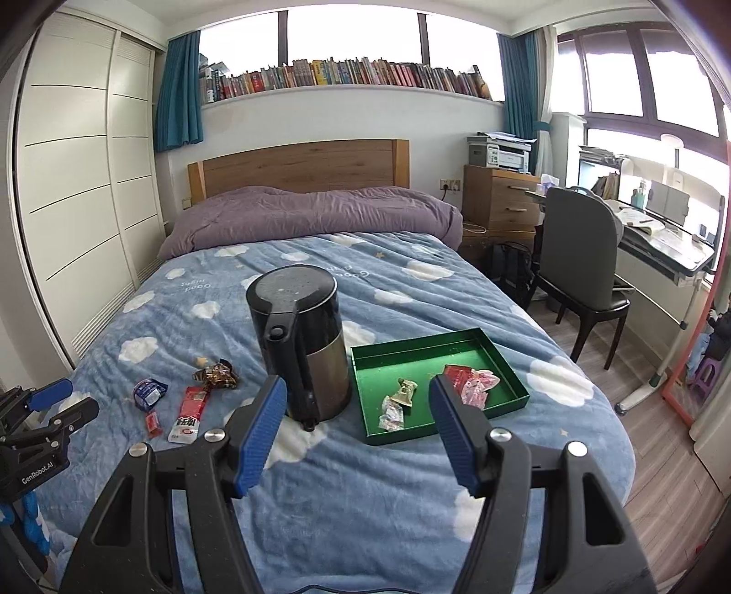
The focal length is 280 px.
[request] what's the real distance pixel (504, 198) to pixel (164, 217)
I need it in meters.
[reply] Approximately 2.47m.
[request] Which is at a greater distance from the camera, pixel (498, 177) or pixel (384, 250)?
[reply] Pixel (498, 177), by depth.
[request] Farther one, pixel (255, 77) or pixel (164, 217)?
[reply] The farther one is pixel (164, 217).
